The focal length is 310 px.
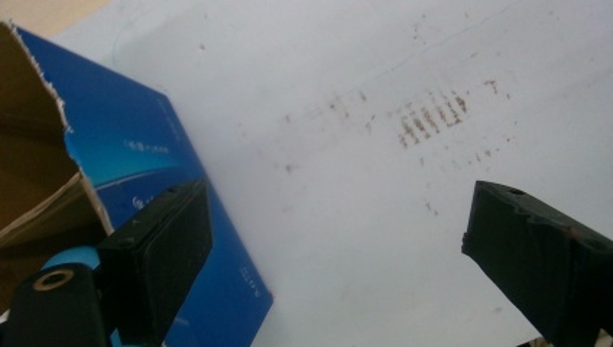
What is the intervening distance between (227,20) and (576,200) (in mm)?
388

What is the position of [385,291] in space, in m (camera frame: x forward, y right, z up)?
(0.319, 0.080, -0.119)

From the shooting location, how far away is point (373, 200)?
31.6 centimetres

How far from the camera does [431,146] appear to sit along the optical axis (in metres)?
0.309

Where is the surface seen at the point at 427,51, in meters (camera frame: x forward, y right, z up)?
(0.306, 0.118, 0.120)

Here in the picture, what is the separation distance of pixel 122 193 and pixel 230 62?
0.189 metres

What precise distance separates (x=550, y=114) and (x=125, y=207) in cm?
36.7

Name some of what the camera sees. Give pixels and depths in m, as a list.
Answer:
- torn blue cardboard box (155, 169): 0.237 m

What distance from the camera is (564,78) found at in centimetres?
29.5

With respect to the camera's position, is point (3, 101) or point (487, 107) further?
point (487, 107)

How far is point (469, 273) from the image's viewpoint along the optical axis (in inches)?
12.23

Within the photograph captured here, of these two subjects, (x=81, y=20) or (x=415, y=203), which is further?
(x=81, y=20)

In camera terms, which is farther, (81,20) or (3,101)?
(81,20)

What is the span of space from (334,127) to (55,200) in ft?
0.751

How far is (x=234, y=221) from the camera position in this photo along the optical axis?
32.9 centimetres

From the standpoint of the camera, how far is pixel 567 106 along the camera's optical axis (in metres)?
0.296

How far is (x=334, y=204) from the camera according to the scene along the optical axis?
1.047ft

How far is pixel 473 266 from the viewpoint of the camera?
0.310 m
